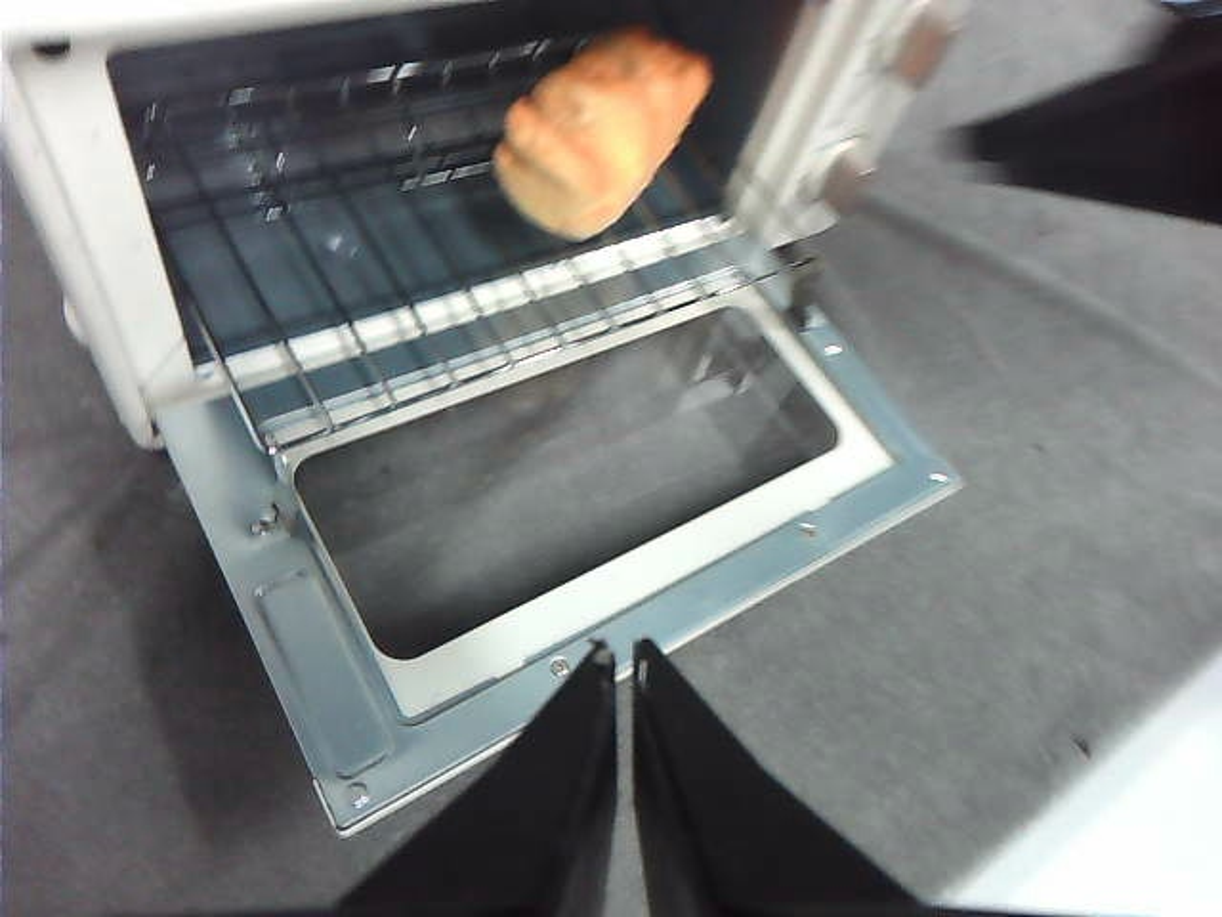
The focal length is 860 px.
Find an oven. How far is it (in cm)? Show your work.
Location: (472, 444)
Edge pixels: (119, 417), (902, 417)
Span in the image = 902 − 119 = 783 px
Physical span ≈ 33.0 cm
Depth = focal length × physical span / span in the image = 860 × 33.0 / 783 = 36.2 cm
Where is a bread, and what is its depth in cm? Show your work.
Location: (587, 142)
Edge pixels: (527, 216), (657, 39)
Span in the image = √((657 − 527)² + (216 − 39)²) = 220 px
Physical span ≈ 8.8 cm
Depth = focal length × physical span / span in the image = 860 × 8.8 / 220 = 34.4 cm
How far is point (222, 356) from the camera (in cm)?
30.1
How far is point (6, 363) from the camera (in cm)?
35.7
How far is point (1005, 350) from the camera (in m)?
0.510
